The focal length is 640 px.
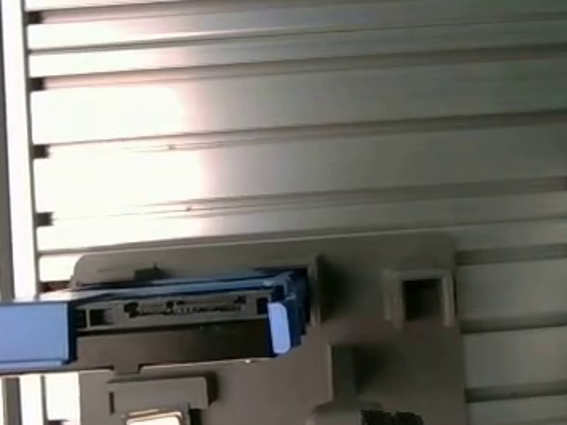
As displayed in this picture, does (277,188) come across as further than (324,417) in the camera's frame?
Yes

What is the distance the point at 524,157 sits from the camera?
0.362 metres

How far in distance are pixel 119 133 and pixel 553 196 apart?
0.259m

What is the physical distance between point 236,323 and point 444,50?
230 mm

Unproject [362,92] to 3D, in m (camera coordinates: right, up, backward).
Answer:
(0.047, 0.071, -0.371)

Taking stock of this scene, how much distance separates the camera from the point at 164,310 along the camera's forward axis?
22.0 cm

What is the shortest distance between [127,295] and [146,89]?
0.595 feet

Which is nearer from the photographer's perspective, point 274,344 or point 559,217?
point 274,344

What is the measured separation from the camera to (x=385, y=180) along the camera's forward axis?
1.209 feet

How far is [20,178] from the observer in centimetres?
38.6

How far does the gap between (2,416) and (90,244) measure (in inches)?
4.32

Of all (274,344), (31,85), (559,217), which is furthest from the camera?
(31,85)

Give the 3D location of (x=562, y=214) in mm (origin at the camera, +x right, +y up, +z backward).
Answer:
(165, -1, -359)

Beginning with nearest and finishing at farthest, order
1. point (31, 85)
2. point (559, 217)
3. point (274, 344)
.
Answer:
point (274, 344) → point (559, 217) → point (31, 85)

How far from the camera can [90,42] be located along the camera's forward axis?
1.264 feet

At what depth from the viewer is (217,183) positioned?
1.237 feet

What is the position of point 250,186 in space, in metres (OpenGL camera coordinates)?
(-0.018, 0.015, -0.375)

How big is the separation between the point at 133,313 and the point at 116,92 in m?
0.199

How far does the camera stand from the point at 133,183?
381mm

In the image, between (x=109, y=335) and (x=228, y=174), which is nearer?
(x=109, y=335)

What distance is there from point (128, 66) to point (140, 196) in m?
0.077

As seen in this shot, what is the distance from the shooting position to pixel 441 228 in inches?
14.37

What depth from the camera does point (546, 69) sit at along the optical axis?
0.362 m
